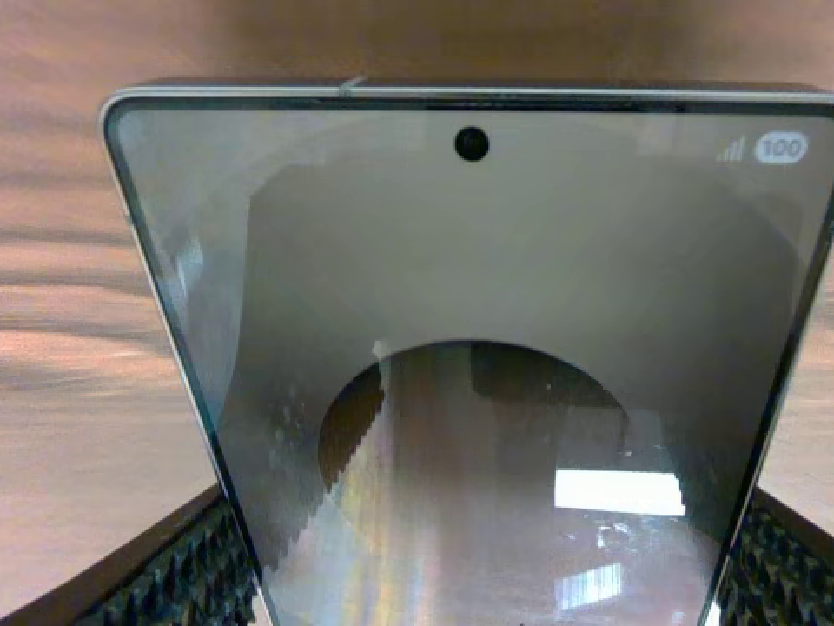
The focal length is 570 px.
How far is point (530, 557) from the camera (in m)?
0.09
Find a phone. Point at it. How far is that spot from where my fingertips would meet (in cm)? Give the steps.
Where the fingertips would meet: pixel (491, 514), depth ≈ 9.5 cm
Phone: pixel (485, 275), depth ≈ 6.6 cm
Ahead = object depth - fingertip depth = 6.6 - 9.5 = -2.9 cm
Right of the fingertips ≈ 0.0 cm
Down from the fingertips ≈ -3.8 cm
Distance = √(ahead² + right² + down²) = √((-2.9)² + 0.0² + (-3.8)²) = 4.8 cm
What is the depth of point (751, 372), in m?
0.07
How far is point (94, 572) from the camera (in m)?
0.06
